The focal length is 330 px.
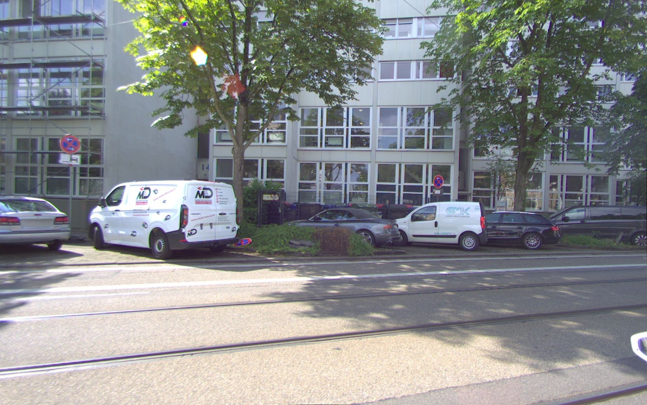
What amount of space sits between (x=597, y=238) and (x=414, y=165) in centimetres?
1405

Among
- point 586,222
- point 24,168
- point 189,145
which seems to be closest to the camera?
point 586,222

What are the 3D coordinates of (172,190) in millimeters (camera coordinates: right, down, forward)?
(-3729, -340, 8043)

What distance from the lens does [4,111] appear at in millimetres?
16614

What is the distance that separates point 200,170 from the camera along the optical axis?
2357cm

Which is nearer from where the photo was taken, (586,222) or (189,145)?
(586,222)

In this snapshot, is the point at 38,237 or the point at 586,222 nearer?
the point at 38,237

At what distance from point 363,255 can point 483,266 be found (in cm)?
312

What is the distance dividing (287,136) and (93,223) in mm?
13696

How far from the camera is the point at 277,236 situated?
9954mm

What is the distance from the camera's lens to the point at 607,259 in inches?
392

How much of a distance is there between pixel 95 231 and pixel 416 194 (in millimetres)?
18261

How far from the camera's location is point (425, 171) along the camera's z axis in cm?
2242

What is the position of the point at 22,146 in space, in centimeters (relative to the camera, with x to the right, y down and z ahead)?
(-1578, -292, 1722)

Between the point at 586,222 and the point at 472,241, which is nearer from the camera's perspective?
the point at 472,241

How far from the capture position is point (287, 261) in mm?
8256

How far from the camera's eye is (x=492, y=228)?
13.4 meters

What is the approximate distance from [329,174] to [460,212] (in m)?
17.3

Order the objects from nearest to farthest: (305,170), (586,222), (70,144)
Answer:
(70,144) → (586,222) → (305,170)

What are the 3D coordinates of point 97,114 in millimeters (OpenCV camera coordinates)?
(-10904, -4158, 15867)

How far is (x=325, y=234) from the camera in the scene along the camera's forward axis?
10432 mm

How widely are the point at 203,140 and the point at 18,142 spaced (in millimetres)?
11271

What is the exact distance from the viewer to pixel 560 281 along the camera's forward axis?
6.59 meters
